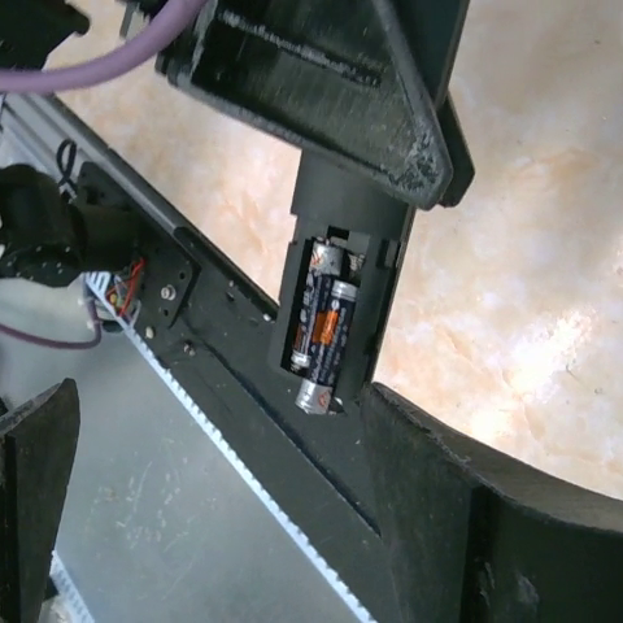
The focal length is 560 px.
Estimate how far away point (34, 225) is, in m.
0.427
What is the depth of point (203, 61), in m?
0.161
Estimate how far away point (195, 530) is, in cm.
51.3
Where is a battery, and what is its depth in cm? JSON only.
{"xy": [331, 338], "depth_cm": 17.8}
